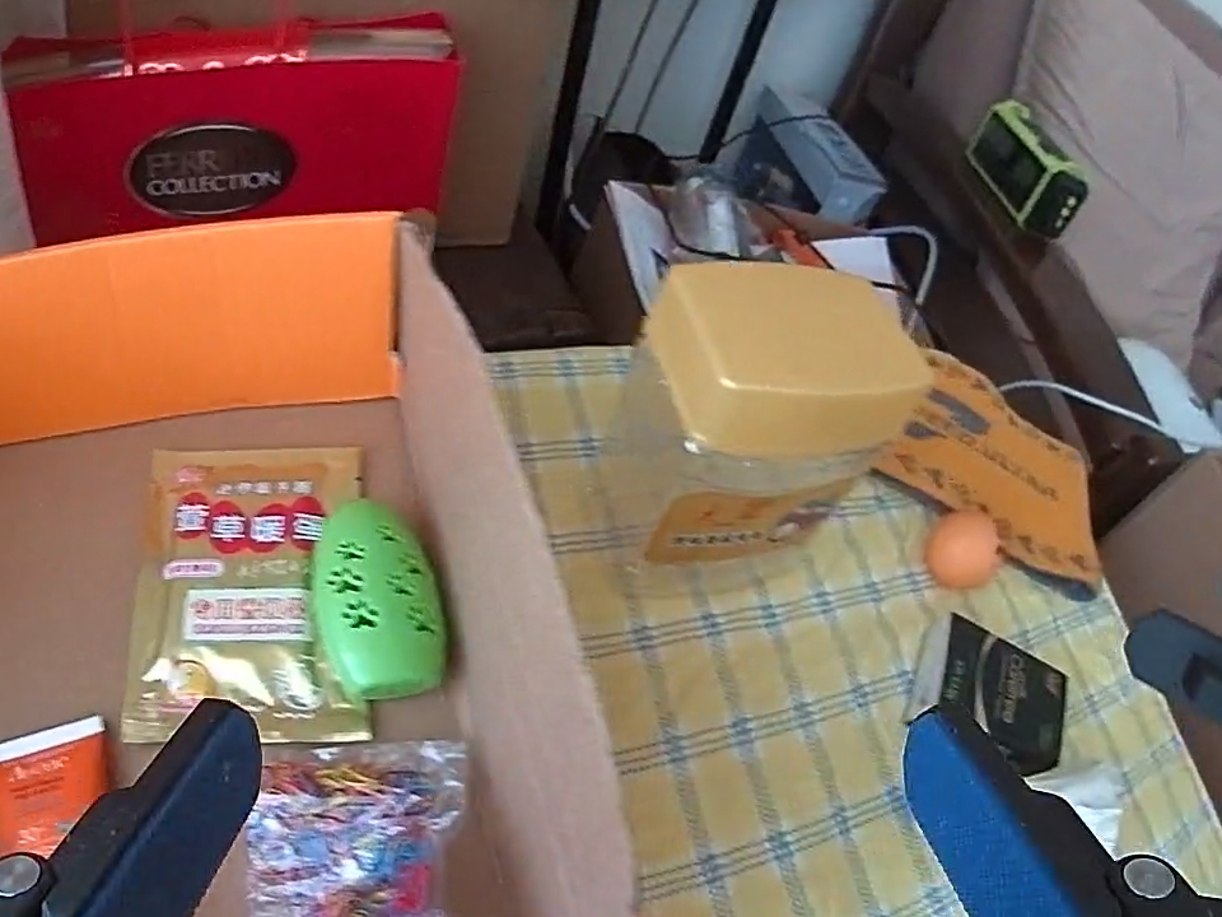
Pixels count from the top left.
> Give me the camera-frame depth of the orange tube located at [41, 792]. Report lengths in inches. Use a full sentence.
From where the picture was taken, the orange tube located at [41, 792] is about 7.8 inches away.
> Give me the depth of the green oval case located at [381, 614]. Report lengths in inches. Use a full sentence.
From where the picture was taken, the green oval case located at [381, 614] is about 9.9 inches away.
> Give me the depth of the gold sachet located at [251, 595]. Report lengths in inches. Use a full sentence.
From where the picture was taken, the gold sachet located at [251, 595] is about 10.5 inches away.
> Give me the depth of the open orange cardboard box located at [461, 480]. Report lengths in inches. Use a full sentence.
From where the picture was taken, the open orange cardboard box located at [461, 480] is about 10.3 inches away.
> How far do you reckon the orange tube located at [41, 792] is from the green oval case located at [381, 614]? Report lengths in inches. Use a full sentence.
In the real scene, the orange tube located at [41, 792] and the green oval case located at [381, 614] are separated by 5.3 inches, point to point.
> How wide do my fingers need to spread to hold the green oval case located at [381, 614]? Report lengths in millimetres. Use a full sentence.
A gripper closing on the green oval case located at [381, 614] needs an opening of about 47 millimetres.
